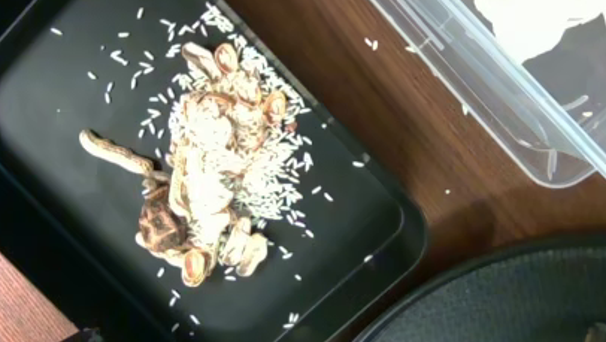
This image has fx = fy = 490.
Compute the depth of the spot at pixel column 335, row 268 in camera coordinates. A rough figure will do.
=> 30 cm.
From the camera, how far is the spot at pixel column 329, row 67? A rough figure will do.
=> 29 cm.
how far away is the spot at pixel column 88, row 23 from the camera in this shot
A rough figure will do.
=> 30 cm.
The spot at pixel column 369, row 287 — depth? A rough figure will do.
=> 28 cm.
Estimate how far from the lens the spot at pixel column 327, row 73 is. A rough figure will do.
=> 29 cm.
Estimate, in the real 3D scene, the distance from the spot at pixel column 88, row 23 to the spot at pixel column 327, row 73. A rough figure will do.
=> 14 cm.
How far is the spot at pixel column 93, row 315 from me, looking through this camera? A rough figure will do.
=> 29 cm.
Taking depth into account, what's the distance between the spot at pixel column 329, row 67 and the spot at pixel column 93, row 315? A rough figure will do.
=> 20 cm.
